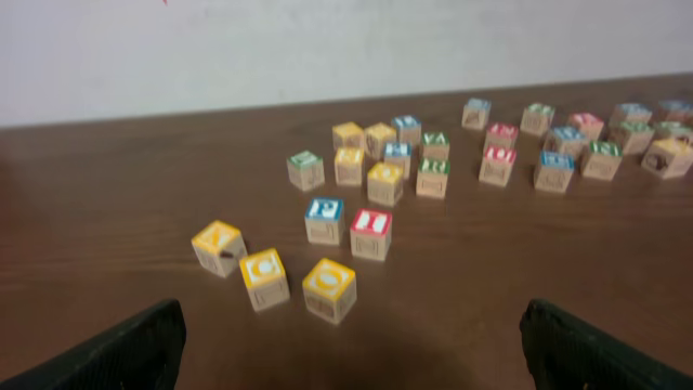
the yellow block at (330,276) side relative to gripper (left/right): left
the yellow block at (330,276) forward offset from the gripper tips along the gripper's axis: 135mm
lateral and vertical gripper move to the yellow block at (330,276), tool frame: 13mm to the left / 95mm down
